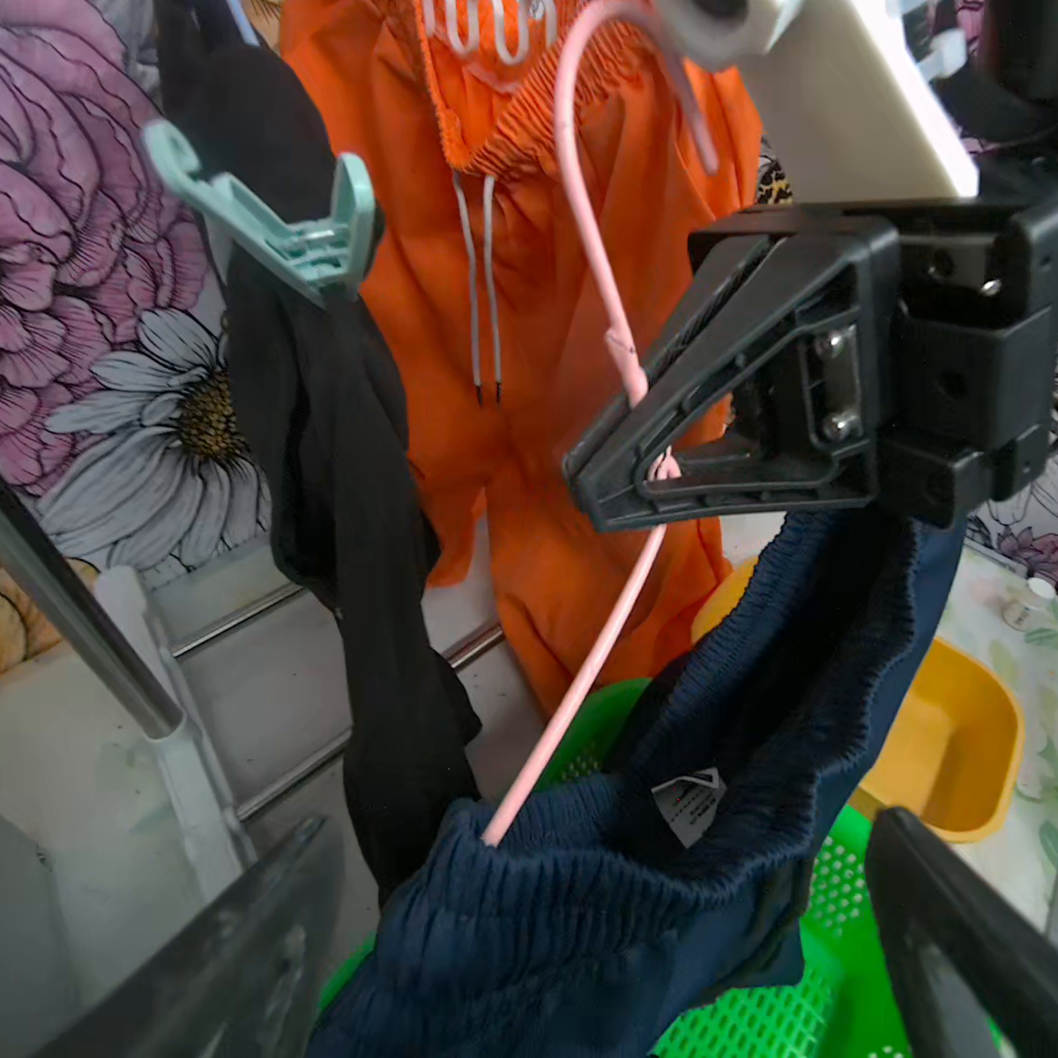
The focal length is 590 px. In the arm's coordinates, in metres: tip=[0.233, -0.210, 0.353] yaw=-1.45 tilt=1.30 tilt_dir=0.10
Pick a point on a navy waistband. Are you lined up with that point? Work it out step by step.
Navy waistband: pixel (611, 898)
Spot straight below the gripper: (591, 951)
Gap right in the image ≈ 0.004 m
Gap up in the image ≈ 0.008 m
Image right, in the arm's axes = (cos(yaw), sin(yaw)) = (cos(-1.45), sin(-1.45)) = (0.121, -0.993)
Image up, in the arm's axes = (-sin(yaw), cos(yaw)) = (0.993, 0.121)
Move = gap right · image right + gap up · image up = 0.004 · (0.121, -0.993) + 0.008 · (0.993, 0.121) = (0.008, -0.003) m
New position = tip + move = (0.233, -0.210) + (0.008, -0.003) = (0.241, -0.213) m
Distance to move = √(0.008² + (-0.003)²) = 0.009 m
Lined up (within 0.02 m)? 0.009 < 0.02, so yes
